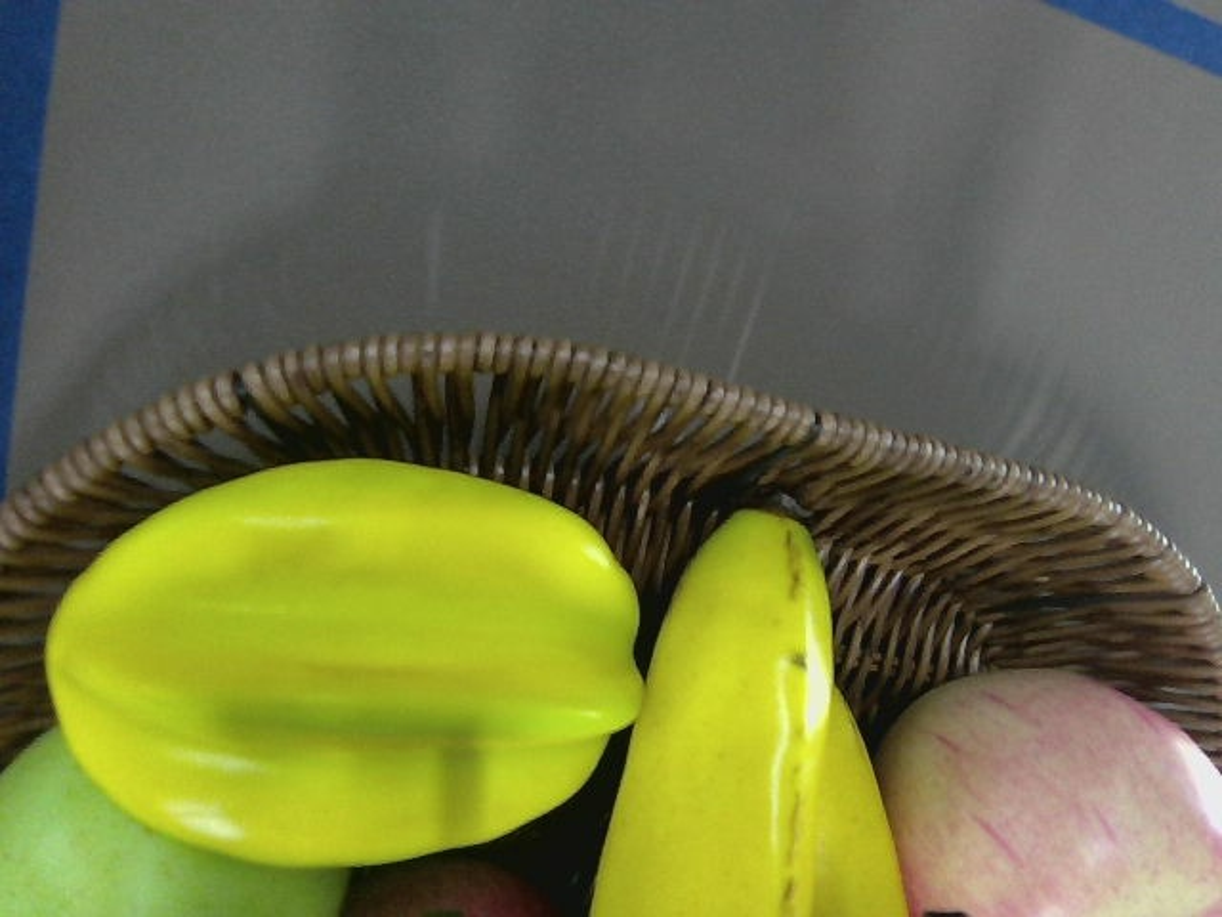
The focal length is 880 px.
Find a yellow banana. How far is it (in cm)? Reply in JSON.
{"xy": [711, 835], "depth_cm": 15.0}
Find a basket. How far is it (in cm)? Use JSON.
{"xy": [969, 562], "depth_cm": 21.4}
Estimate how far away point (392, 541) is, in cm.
14.7
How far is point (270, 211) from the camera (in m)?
0.177
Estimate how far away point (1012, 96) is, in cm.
19.8
